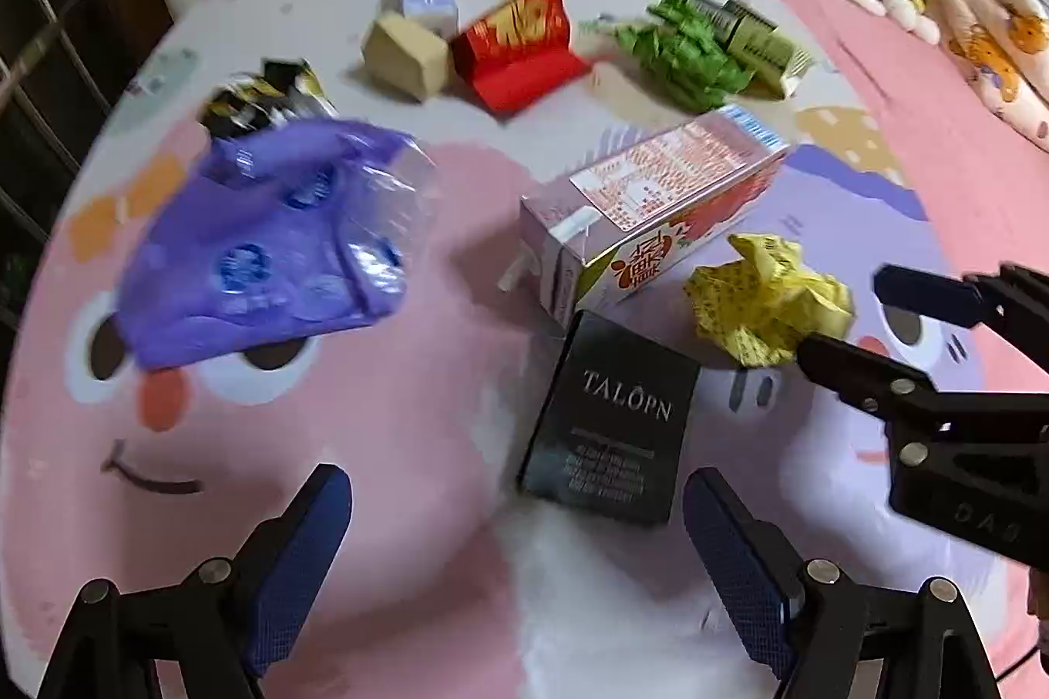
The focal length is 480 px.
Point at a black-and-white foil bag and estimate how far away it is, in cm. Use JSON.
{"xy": [262, 95], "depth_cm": 20.5}
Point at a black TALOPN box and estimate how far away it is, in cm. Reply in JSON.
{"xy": [609, 416], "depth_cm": 16.4}
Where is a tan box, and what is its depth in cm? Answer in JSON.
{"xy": [405, 52], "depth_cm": 23.4}
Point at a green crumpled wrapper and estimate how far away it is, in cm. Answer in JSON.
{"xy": [687, 44], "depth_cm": 23.5}
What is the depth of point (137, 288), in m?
0.165
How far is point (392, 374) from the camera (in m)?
0.195
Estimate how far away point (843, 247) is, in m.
0.230
